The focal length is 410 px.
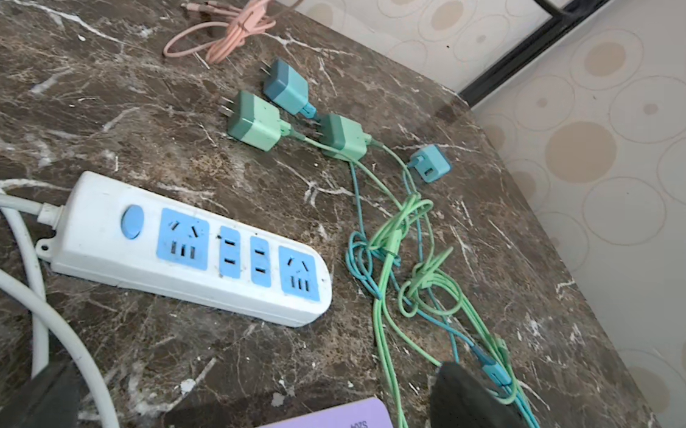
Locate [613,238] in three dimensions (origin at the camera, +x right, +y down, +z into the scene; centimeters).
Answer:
(42.1, 2.8, 79.1)

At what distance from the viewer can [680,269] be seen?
73.6 centimetres

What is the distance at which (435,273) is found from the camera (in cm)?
44.9

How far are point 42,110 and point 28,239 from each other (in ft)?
0.312

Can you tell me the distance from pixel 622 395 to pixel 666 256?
0.227m

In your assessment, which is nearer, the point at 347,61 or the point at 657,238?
the point at 347,61

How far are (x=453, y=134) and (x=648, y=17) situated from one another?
363mm

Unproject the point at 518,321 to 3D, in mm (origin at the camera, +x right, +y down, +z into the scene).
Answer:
(195, 112, 559)

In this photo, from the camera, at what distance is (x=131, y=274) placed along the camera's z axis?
220mm

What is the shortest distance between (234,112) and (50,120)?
0.157 metres

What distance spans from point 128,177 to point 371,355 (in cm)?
23.1

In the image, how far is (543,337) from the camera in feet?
1.899

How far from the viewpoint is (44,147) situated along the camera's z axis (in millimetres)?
230

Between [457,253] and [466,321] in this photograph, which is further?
[457,253]

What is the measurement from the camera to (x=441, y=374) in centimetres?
10.3

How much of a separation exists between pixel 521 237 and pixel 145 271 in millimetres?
605

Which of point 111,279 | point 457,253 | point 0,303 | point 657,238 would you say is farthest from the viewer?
point 657,238

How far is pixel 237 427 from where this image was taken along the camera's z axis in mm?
250

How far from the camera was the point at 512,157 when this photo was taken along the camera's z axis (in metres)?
0.907

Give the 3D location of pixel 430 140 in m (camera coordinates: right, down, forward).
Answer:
(0.126, -0.110, 0.664)

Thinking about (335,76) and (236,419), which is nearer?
(236,419)

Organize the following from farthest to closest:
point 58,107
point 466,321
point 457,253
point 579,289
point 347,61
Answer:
1. point 579,289
2. point 347,61
3. point 457,253
4. point 466,321
5. point 58,107

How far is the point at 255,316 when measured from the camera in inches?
11.18
